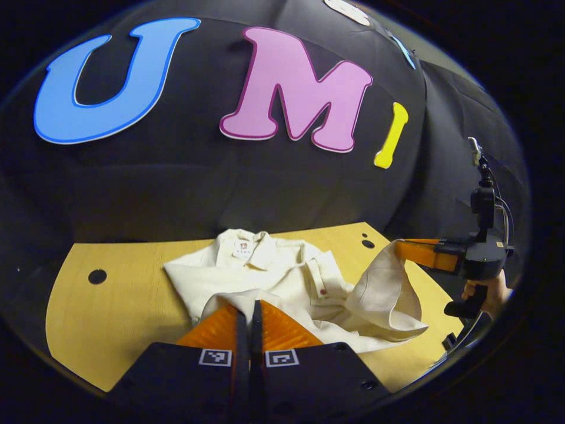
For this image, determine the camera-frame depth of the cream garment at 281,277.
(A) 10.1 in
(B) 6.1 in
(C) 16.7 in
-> C
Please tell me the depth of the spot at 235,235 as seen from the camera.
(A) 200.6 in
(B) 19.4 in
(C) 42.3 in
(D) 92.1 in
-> B
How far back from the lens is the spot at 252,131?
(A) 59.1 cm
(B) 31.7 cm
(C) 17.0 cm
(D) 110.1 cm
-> B
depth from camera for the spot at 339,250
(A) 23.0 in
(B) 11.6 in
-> A
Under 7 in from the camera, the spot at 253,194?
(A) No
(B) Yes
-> A
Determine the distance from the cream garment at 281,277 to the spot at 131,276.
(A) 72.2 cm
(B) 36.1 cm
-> B
